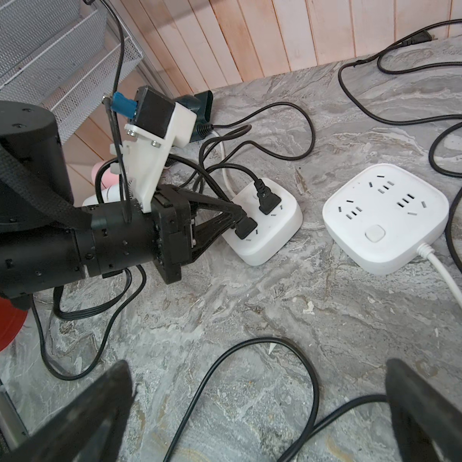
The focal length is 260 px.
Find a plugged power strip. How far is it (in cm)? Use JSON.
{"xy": [279, 225], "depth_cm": 31.0}
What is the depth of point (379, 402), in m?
0.208
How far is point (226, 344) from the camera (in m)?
0.289
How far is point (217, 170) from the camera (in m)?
0.479
